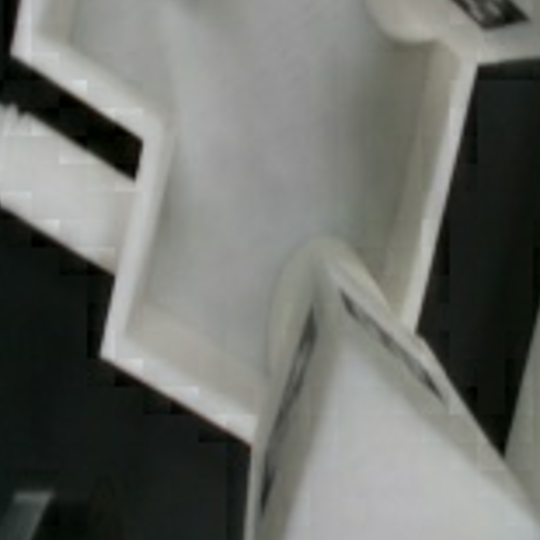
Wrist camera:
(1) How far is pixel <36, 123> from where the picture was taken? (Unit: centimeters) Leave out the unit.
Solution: 14.4
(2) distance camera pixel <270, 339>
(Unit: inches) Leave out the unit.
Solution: 6.4
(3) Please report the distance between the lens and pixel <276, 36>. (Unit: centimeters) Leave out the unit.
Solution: 15.6
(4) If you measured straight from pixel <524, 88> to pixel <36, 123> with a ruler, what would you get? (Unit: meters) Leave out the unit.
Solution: 0.137
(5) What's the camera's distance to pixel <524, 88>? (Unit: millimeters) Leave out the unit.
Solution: 161
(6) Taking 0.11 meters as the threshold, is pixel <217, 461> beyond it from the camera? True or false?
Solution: True.
